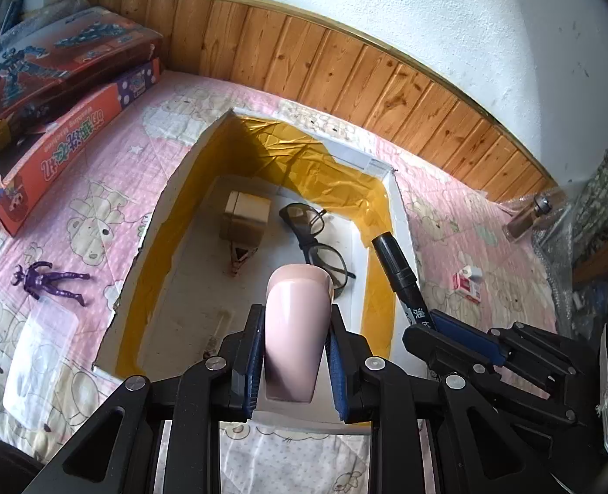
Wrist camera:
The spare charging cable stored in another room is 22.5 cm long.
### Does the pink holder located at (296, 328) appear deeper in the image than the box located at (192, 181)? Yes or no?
No.

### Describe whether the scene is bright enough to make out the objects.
Yes, the scene is lit well enough for the main objects to be made out clearly.

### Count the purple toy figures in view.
There is one purple toy figure.

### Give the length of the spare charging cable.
The spare charging cable is 22.5 cm long.

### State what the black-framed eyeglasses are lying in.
The eyeglasses are lying in an open box with shiny golden-brown tape along its inner sides.

